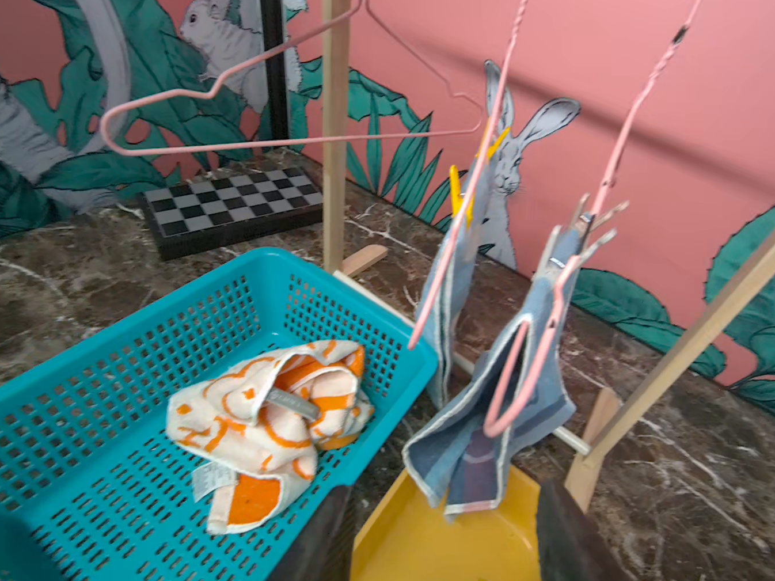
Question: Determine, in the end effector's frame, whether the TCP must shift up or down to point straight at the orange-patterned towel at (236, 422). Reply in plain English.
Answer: It's down in the gripper's frame.

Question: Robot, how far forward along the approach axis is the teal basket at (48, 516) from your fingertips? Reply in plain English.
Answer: 14.4 cm in the pointing direction.

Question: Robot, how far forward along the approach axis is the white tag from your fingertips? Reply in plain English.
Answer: 18.5 cm in the pointing direction.

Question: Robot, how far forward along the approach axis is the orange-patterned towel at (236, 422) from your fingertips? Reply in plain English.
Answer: 21.9 cm in the pointing direction.

